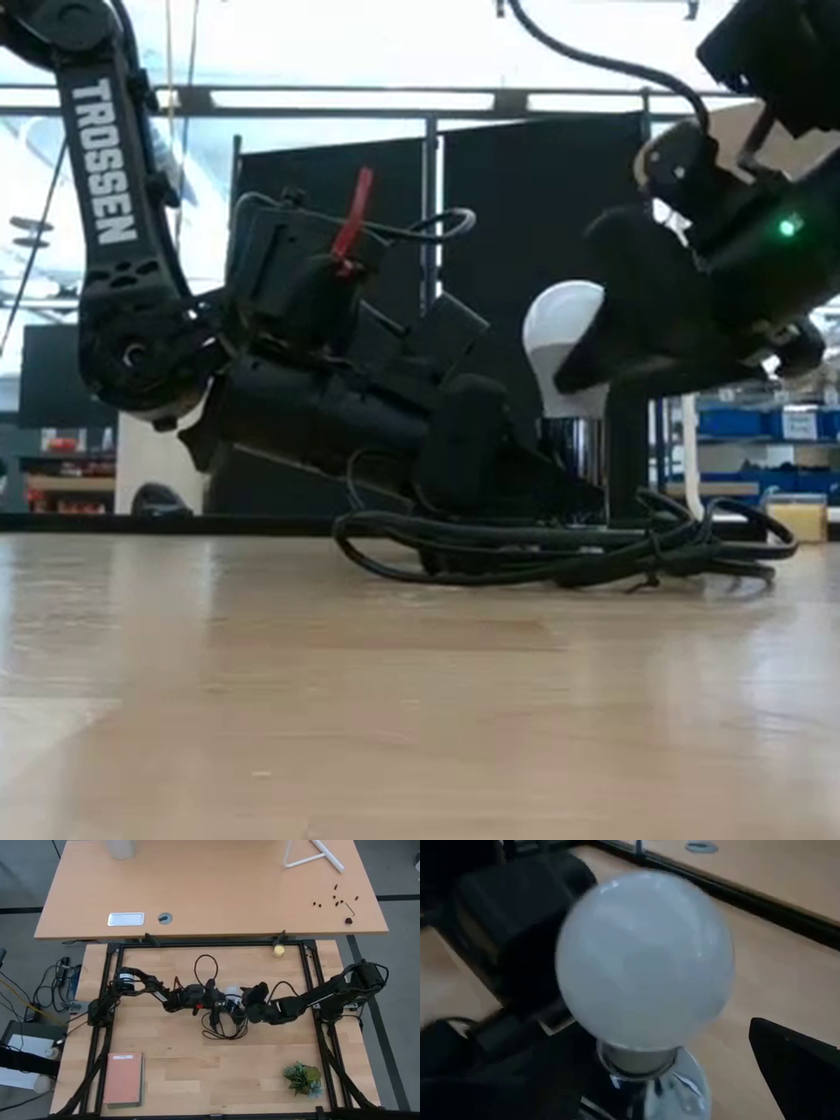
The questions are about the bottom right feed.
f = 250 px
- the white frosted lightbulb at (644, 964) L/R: left
